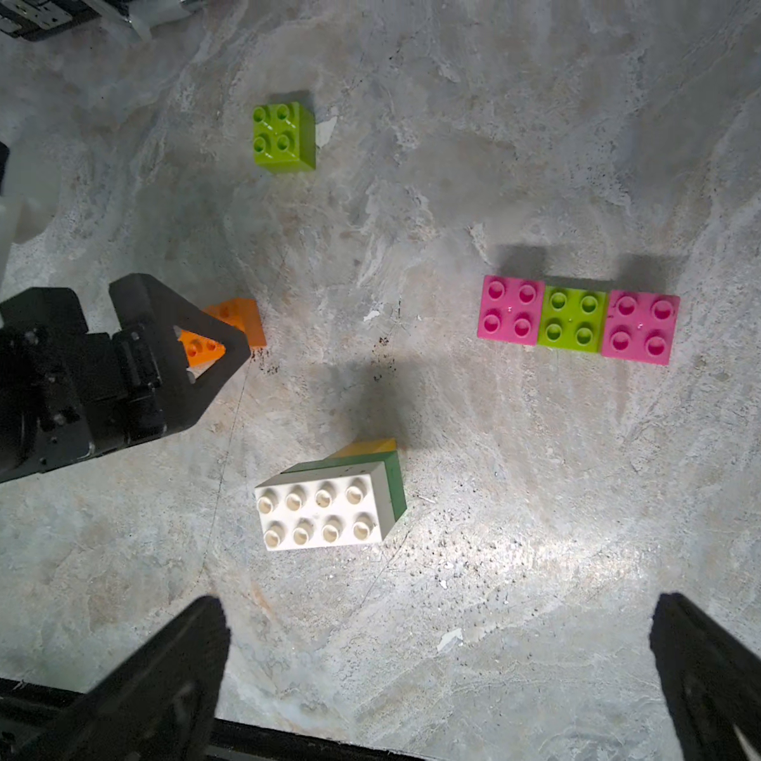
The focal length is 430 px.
Q1. Would the lone lime-green square brick at column 284, row 137 go between two walls 66 mm apart?
a) Yes
b) No
A1. a)

